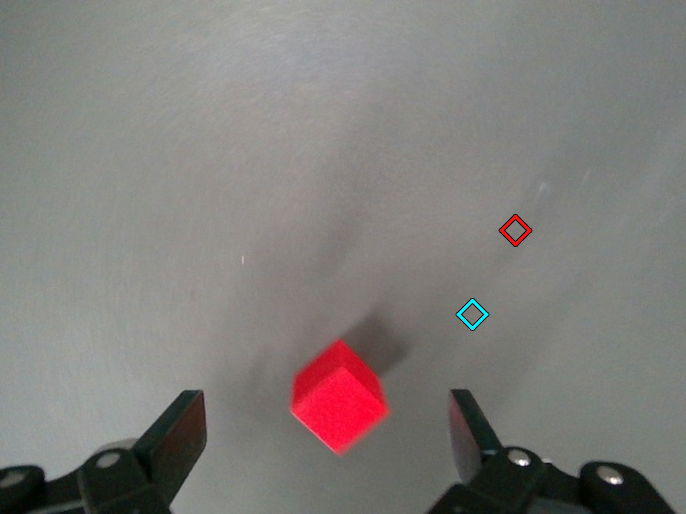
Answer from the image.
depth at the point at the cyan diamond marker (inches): 9.1
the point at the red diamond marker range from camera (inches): 8.7
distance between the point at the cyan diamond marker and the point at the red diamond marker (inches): 2.0
